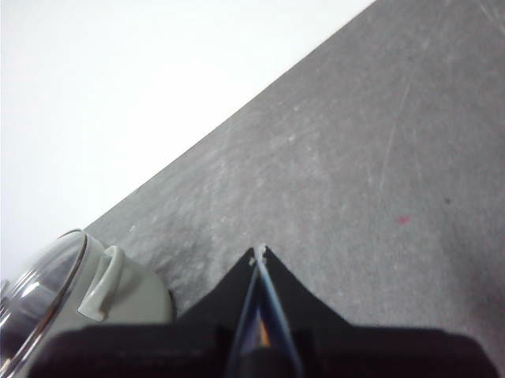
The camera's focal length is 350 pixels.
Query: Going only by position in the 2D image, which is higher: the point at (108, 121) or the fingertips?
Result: The point at (108, 121).
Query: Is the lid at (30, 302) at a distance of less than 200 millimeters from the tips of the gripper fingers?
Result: Nope.
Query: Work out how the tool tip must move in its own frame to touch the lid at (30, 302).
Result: Left by 285 millimeters; down by 223 millimeters; forward by 249 millimeters.
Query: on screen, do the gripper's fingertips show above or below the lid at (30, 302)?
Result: Above.
